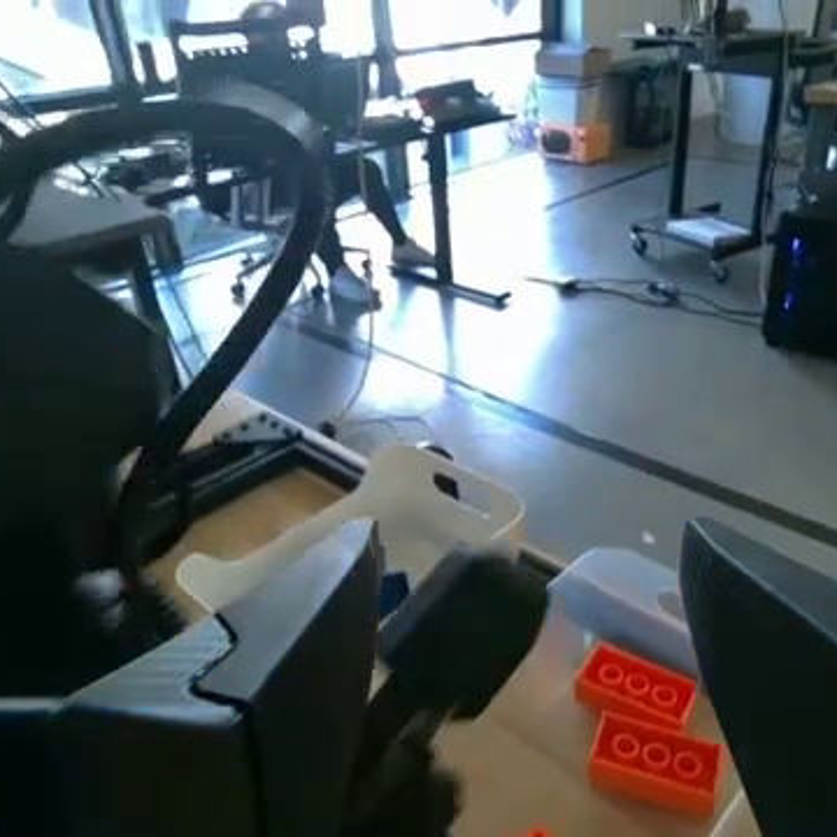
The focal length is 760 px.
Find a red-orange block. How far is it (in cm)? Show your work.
Location: (656, 766)
Opposite edges: (592, 746), (715, 783)
Apparent size = √((715 - 592)² + (783 - 746)²) = 128 px
Real size ≈ 6.5 cm
Depth = focal length · real size / apparent size = 760 · 6.5 / 128 = 38.6 cm
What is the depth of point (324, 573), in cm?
8.5
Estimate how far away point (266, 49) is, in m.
2.256
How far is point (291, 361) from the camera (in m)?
3.029
